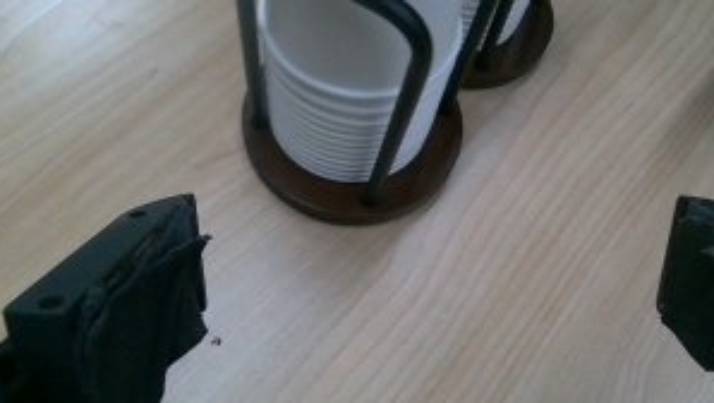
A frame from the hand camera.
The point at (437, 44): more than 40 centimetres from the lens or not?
no
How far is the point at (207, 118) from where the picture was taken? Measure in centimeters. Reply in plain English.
It's about 26.0 centimetres away.
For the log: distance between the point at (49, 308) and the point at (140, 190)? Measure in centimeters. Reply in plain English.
Around 18.7 centimetres.
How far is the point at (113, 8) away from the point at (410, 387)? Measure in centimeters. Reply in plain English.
I'd say 24.8 centimetres.
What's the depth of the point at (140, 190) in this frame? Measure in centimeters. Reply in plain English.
That's 24.1 centimetres.
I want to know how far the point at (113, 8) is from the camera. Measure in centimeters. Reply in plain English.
It's 28.7 centimetres away.
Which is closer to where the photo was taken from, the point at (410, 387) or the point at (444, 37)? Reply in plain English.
Should be the point at (444, 37).
